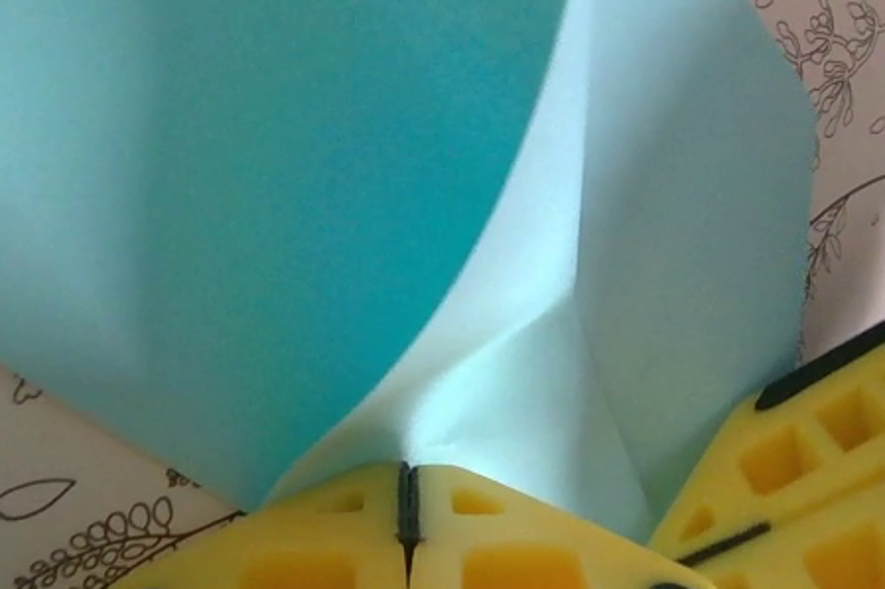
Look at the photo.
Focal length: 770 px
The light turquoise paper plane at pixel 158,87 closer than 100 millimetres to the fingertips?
yep
